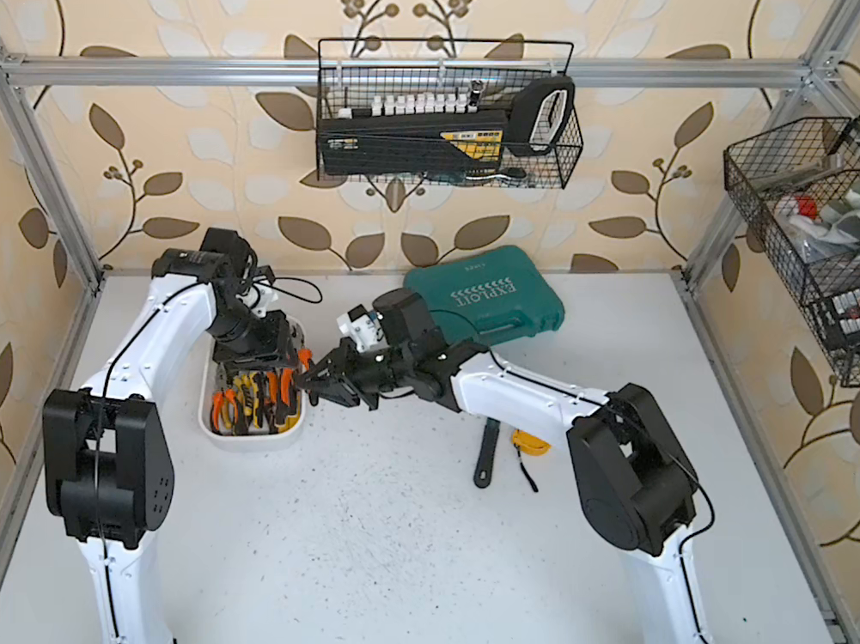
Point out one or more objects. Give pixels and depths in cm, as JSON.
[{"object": "green plastic tool case", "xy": [496, 294], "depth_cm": 113.2}, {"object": "black yellow tool case", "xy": [353, 145], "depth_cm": 84.8}]
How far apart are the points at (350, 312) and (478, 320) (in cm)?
28.5
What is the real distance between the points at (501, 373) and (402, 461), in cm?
34.8
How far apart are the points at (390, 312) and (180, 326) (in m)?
0.269
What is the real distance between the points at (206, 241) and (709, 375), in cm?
87.5
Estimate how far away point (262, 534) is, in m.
0.909
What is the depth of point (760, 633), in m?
0.814
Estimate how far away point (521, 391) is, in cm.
64.9
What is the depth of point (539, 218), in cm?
117.0
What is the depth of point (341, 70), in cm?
91.8
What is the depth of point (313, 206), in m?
1.142
